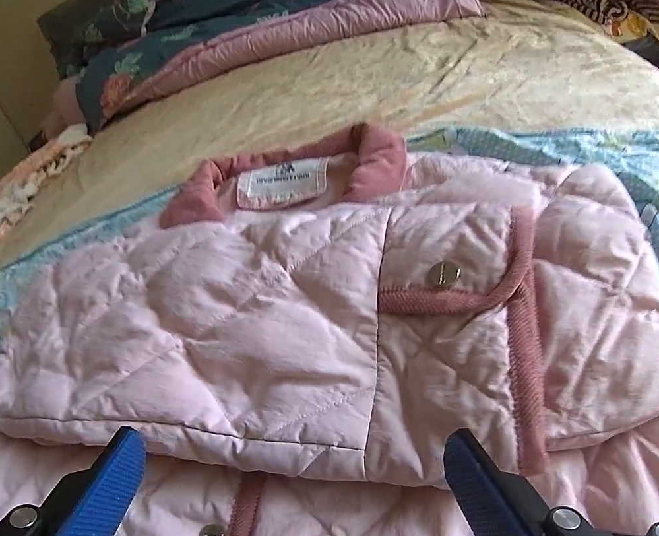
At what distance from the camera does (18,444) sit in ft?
0.75

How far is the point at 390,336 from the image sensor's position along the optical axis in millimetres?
187

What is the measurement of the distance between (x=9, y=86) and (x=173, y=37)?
1.82 meters

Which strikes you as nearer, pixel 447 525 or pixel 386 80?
pixel 447 525

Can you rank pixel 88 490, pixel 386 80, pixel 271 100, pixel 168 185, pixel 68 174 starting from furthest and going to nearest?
1. pixel 68 174
2. pixel 271 100
3. pixel 386 80
4. pixel 168 185
5. pixel 88 490

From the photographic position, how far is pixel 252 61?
3.161ft

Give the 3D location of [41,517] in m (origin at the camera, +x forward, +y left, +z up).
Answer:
(0.054, 0.058, -0.048)

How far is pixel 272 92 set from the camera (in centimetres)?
71.2

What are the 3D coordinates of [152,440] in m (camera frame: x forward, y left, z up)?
(0.172, 0.087, -0.083)

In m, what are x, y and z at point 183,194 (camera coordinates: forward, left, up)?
(0.381, 0.143, 0.076)

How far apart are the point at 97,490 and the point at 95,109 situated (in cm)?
131.8

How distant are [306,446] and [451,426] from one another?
2.47 inches

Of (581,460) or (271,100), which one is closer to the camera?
(581,460)

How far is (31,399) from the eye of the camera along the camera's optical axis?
203 millimetres

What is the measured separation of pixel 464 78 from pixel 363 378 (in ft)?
1.79

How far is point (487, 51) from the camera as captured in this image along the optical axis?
635 mm

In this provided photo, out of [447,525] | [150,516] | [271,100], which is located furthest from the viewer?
[271,100]

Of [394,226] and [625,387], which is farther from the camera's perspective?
[394,226]

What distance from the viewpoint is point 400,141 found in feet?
1.16

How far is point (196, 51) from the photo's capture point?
951mm

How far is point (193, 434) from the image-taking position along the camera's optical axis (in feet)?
0.56

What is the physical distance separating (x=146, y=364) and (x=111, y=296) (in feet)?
0.27

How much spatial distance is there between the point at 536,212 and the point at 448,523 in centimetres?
18.0
